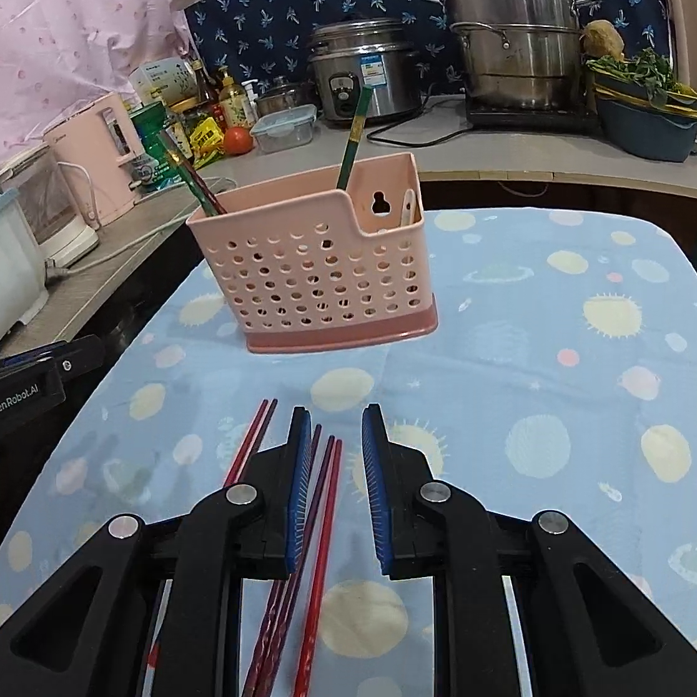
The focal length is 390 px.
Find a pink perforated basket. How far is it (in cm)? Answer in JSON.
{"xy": [313, 269], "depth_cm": 29.8}
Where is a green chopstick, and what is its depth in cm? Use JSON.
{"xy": [361, 108], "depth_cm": 21.7}
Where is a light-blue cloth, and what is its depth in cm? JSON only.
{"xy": [580, 379], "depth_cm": 25.0}
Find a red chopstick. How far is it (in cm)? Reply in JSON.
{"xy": [281, 602], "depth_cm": 18.9}
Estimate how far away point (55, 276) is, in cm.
48.8
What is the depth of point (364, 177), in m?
0.30
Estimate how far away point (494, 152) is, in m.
0.56
